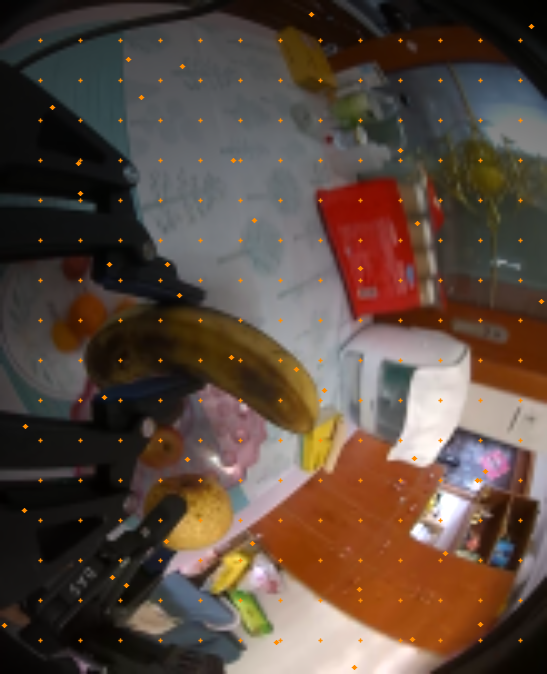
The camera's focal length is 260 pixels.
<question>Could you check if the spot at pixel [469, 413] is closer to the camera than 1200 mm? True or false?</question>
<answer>true</answer>
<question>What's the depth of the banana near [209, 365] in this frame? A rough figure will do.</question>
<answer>103 mm</answer>
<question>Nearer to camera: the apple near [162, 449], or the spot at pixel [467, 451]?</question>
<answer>the apple near [162, 449]</answer>
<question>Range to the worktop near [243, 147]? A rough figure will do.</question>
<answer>328 mm</answer>
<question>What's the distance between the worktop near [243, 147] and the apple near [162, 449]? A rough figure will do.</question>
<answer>448 mm</answer>
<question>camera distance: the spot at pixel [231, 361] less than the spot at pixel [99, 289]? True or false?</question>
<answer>true</answer>
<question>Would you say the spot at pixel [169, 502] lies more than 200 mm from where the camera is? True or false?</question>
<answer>false</answer>
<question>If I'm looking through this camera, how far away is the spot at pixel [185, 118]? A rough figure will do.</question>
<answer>258 mm</answer>
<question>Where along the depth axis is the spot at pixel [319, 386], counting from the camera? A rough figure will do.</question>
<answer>560 mm</answer>
